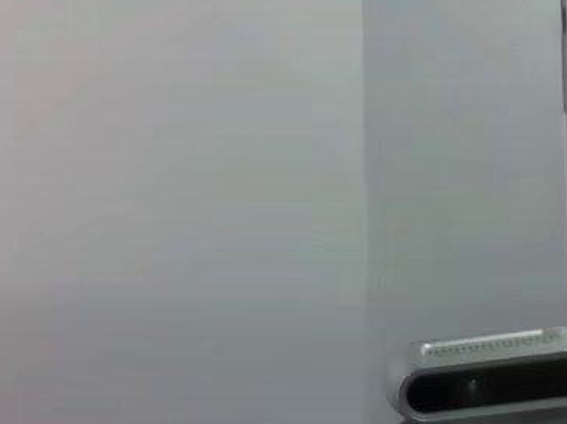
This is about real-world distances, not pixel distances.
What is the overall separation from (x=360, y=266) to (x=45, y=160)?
0.302 metres

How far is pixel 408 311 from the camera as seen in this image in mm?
1256

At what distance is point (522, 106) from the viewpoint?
1.319 m

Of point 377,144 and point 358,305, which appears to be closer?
point 358,305

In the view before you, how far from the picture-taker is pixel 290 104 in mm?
865

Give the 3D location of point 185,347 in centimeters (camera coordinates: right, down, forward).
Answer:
(-8.9, 12.3, 85.0)

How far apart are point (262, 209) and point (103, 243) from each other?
0.148 m

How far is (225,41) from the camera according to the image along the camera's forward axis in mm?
873

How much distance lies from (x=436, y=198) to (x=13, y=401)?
2.203ft

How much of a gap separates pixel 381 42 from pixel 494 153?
24.9 cm

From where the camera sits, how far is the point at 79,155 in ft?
2.846

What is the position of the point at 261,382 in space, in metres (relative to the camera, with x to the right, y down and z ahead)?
(-0.020, 0.155, 0.846)

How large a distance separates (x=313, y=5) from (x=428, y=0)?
0.592 meters

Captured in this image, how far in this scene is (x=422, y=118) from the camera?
1.354m

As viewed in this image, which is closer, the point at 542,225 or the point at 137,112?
the point at 137,112

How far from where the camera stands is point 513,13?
1.375 m

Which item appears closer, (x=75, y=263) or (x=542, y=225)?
(x=75, y=263)

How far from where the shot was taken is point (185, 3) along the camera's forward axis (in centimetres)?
87.9

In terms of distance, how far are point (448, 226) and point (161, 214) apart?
0.543 meters

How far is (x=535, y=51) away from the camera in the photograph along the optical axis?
1341mm

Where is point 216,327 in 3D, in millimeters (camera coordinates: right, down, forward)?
(-61, 105, 852)
